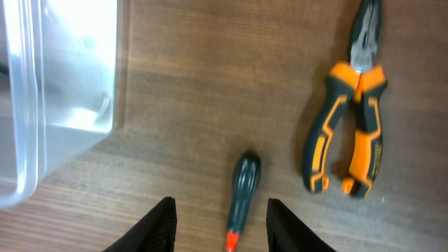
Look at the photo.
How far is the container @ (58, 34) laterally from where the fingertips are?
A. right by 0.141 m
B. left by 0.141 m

B.

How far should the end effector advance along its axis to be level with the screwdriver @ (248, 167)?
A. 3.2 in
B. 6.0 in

A.

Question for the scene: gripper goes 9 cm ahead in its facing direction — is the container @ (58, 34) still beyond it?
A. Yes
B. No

A.

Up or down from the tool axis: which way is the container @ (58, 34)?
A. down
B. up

B.

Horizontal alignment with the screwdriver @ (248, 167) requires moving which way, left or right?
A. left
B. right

B.

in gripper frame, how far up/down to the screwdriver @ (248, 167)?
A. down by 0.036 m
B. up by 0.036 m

A.

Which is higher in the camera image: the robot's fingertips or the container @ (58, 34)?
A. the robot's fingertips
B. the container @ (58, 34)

B.

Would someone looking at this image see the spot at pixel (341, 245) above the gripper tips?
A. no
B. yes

A.

